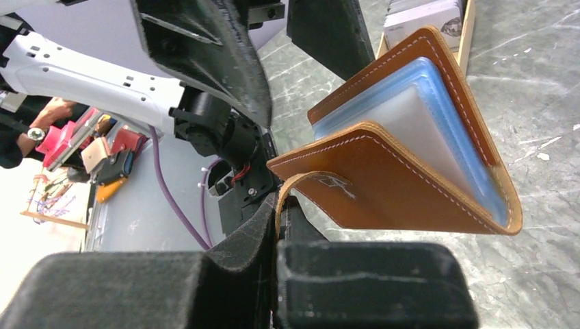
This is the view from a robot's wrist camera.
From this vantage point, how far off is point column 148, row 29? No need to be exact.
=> Looks like 5 in.
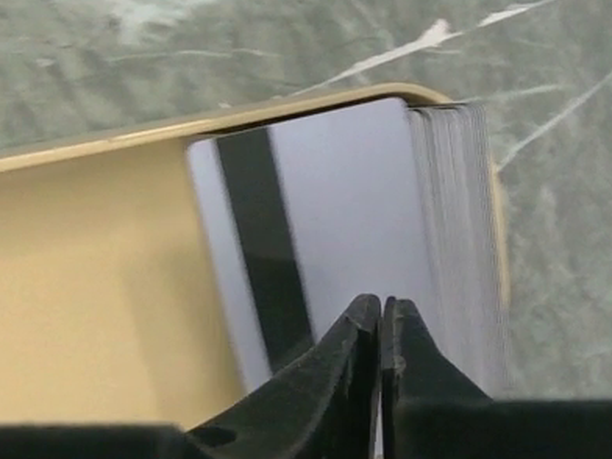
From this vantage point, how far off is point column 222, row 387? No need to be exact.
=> Looks like 8 in.
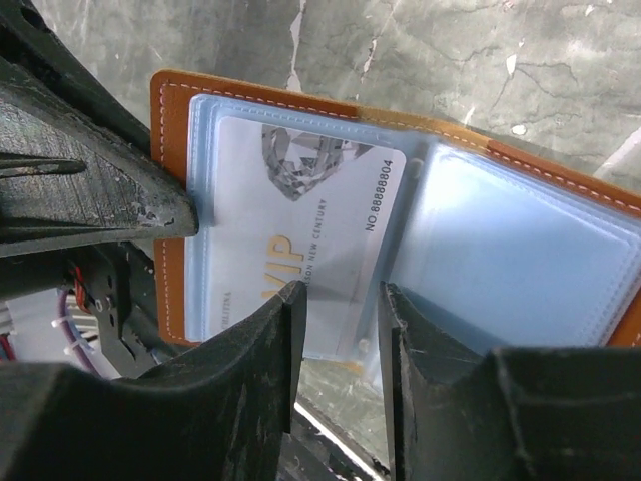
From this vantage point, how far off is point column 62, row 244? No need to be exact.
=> Looks like 6 in.
